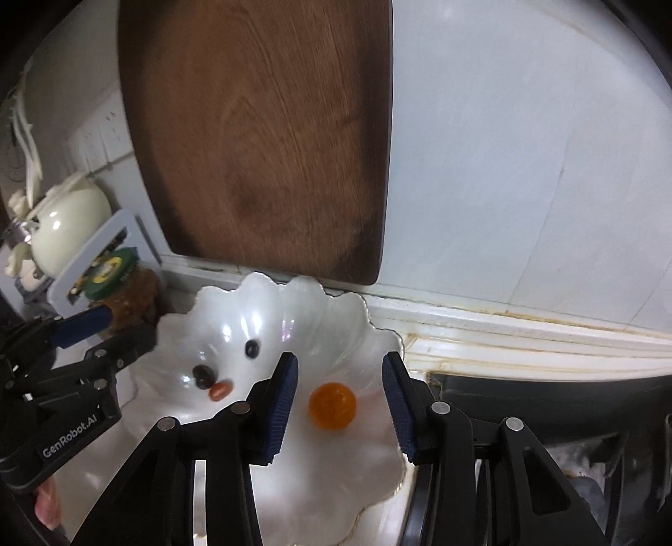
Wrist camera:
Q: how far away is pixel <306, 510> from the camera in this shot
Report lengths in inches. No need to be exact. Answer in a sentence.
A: The z-distance from the camera to pixel <306, 510> is 6 in.
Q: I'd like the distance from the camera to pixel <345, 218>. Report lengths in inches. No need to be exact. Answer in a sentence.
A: The z-distance from the camera to pixel <345, 218> is 8 in.
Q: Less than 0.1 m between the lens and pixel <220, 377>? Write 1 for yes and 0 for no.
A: 0
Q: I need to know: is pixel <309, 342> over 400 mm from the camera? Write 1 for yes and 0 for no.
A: 0
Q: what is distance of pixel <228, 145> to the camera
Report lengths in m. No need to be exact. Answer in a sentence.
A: The distance from the camera to pixel <228, 145> is 0.17 m.
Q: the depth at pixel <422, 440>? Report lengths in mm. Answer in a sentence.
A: Pixel <422, 440> lies at roughly 63 mm from the camera.
